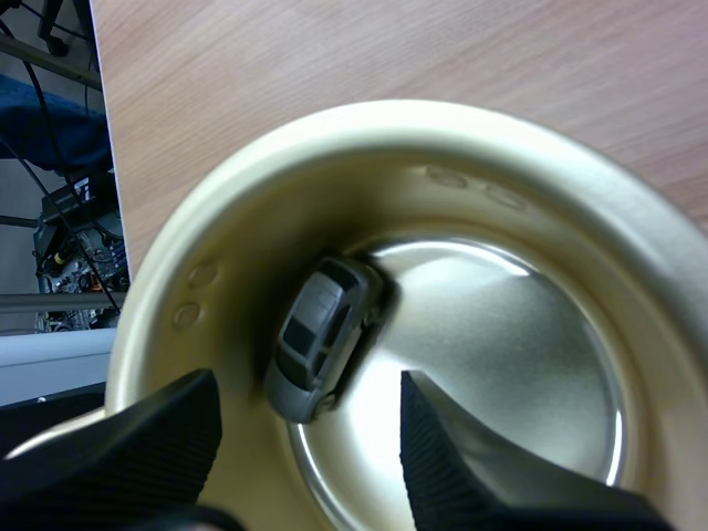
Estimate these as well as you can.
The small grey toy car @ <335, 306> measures 2.8 centimeters across.
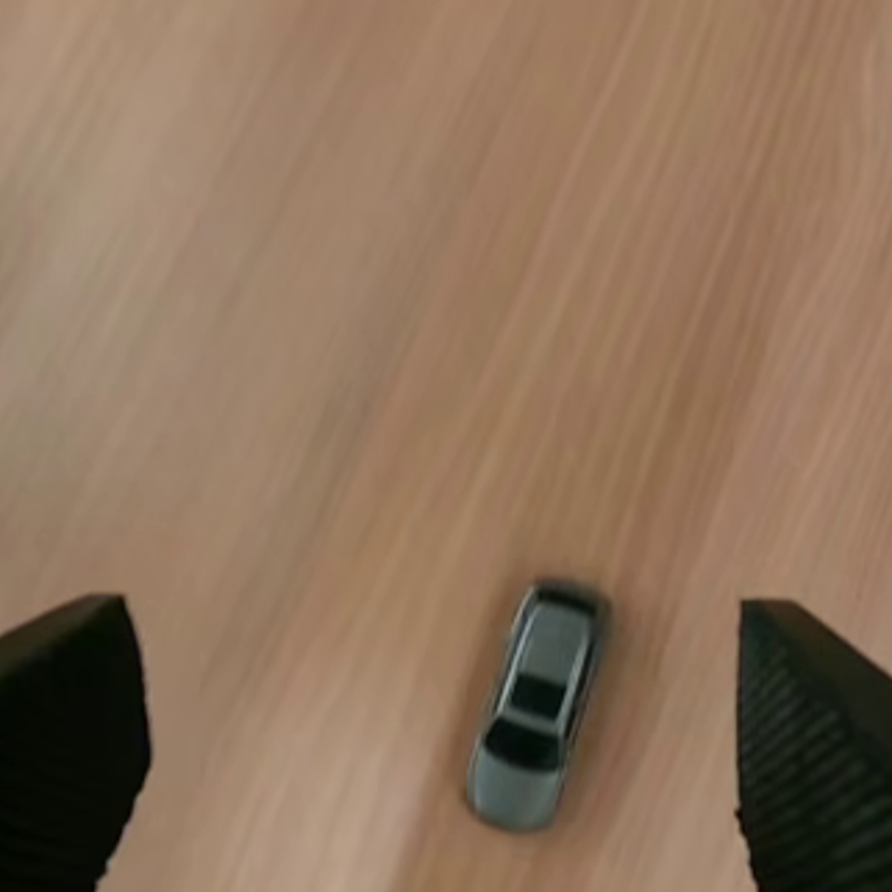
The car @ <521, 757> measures 2.5 centimeters across.
